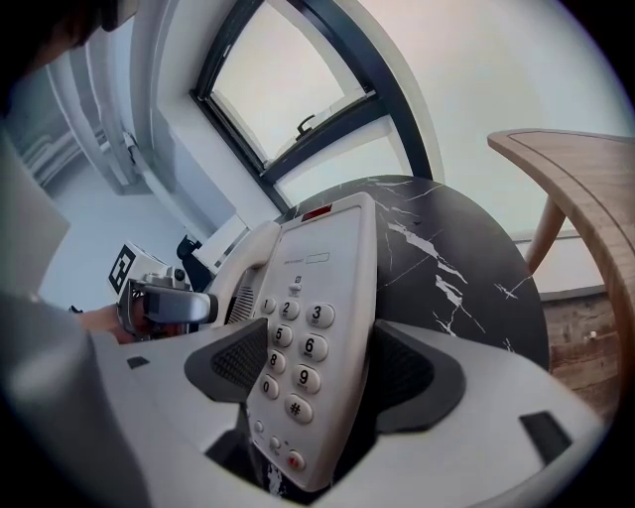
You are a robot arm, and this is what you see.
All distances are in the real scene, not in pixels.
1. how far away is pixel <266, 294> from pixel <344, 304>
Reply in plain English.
Going straight from pixel <344, 304> to pixel <266, 294> covers 0.083 m.
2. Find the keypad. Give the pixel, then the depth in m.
<293, 347>, 0.085 m
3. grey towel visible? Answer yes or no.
No.
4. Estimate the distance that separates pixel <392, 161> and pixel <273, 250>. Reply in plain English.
Pixel <392, 161> and pixel <273, 250> are 0.700 m apart.
